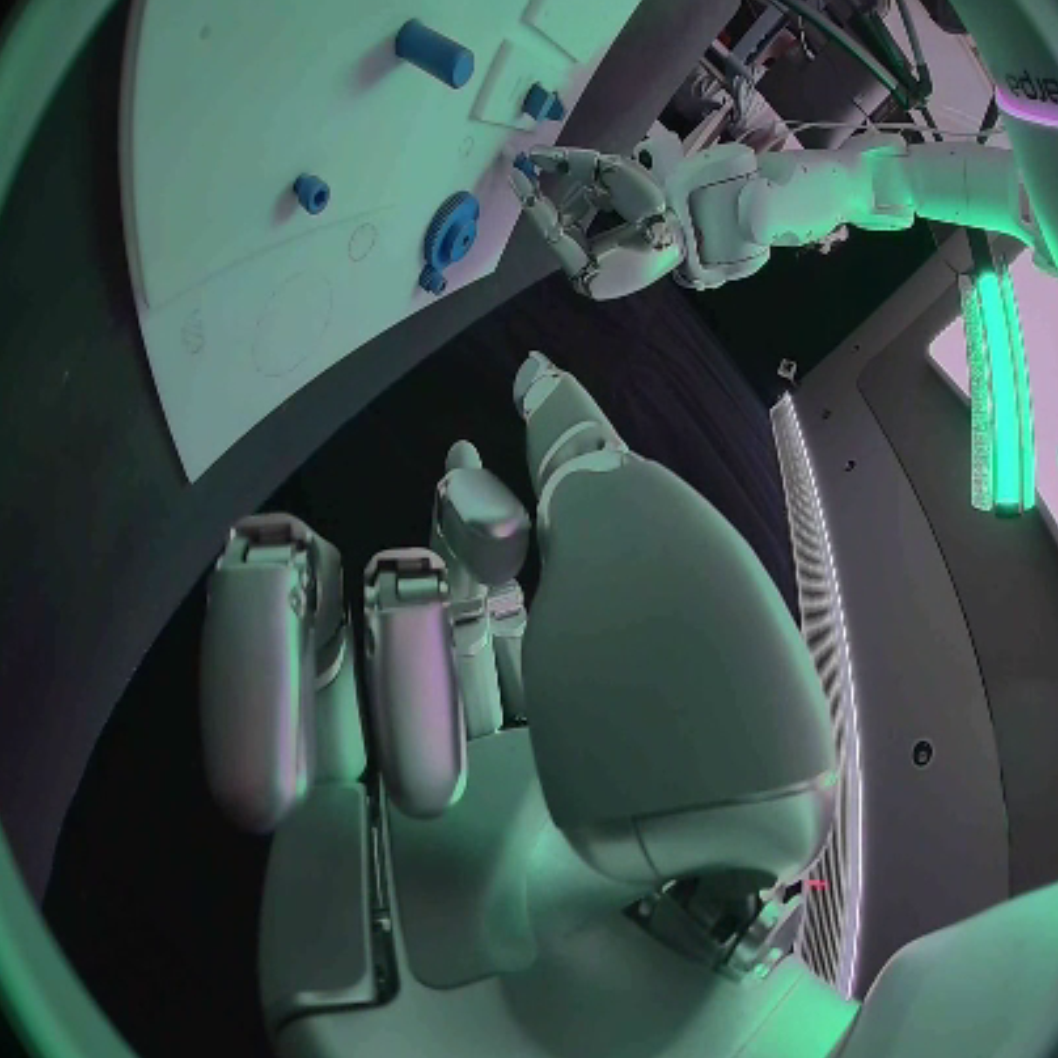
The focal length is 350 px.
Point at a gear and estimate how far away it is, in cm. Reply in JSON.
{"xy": [451, 234], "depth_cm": 25.1}
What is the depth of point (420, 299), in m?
0.302
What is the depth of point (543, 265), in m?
0.646
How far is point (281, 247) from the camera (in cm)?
12.7
